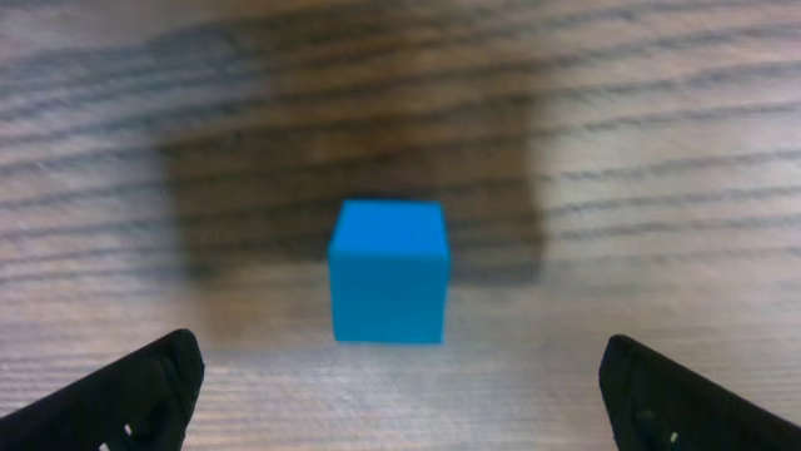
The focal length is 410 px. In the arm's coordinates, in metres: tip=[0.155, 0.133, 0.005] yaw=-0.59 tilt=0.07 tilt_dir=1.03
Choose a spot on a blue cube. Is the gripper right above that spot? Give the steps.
Blue cube: pixel (389, 268)
Spot straight below the gripper: (399, 355)
Error right in the image: about -0.002 m
Error up in the image: about 0.025 m
Image right, in the arm's axes = (cos(yaw), sin(yaw)) = (cos(-0.59), sin(-0.59)) = (0.831, -0.556)
Image up, in the arm's axes = (-sin(yaw), cos(yaw)) = (0.556, 0.831)
Move = error right * image right + error up * image up = -0.002 * (0.831, -0.556) + 0.025 * (0.556, 0.831) = (0.012, 0.022) m
Target = tip + move = (0.155, 0.133) + (0.012, 0.022) = (0.167, 0.155) m
Distance to move = sqrt(0.012^2 + 0.022^2) = 0.025 m
Lined up (within 0.02 m)? 0.025 >= 0.02, so no
